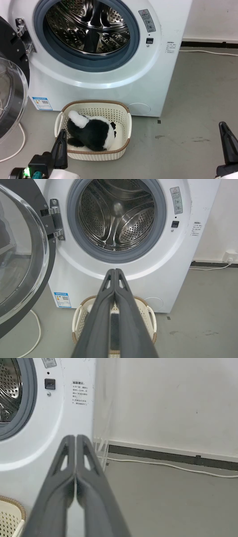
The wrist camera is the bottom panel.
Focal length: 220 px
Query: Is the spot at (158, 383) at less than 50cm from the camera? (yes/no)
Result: no
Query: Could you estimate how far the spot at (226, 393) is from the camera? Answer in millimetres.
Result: 925
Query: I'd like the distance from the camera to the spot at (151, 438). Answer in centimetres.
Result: 105.0
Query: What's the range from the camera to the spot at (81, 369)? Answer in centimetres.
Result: 38.8
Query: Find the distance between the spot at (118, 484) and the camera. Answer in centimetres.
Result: 92.7
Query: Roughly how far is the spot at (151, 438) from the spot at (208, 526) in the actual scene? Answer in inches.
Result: 16.1
